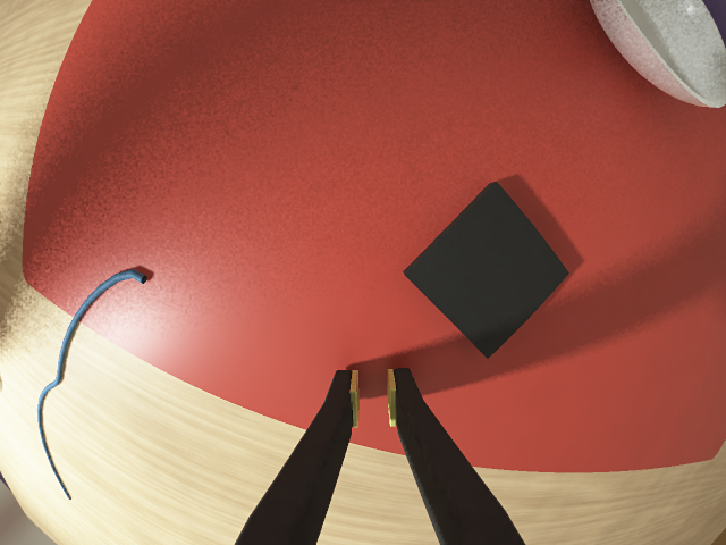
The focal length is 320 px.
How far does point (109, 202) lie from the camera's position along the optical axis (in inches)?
4.99

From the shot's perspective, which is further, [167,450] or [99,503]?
[99,503]

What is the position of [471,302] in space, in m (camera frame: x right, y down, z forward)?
(0.043, 0.012, 0.119)

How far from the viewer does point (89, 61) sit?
0.369 feet

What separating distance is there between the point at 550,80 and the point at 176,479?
0.319 meters

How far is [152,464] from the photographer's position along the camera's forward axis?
0.512ft

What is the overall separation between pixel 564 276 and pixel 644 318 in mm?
77

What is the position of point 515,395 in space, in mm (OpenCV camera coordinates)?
(75, 61, 135)

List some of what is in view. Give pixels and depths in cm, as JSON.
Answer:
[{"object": "tile", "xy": [488, 269], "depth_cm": 11.7}]

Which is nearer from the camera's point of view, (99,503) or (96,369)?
(96,369)

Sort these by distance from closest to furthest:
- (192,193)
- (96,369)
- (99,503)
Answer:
(192,193)
(96,369)
(99,503)

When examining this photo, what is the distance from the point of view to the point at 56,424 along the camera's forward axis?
0.161 metres

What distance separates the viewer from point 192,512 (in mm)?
163

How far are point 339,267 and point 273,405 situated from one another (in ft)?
0.250

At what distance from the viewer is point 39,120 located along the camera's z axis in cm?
11.9

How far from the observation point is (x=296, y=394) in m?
0.138

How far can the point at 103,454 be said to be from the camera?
0.526 feet

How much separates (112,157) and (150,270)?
2.63 inches
